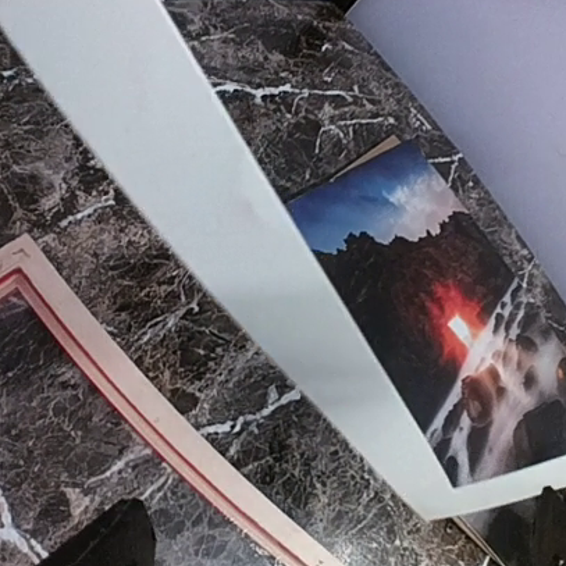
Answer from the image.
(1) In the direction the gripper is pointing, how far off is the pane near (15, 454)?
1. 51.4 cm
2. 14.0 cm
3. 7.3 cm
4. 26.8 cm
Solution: 3.
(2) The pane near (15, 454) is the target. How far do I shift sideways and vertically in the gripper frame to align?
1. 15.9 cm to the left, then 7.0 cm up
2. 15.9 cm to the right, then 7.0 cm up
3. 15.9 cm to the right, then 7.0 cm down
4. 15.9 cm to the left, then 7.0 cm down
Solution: 4.
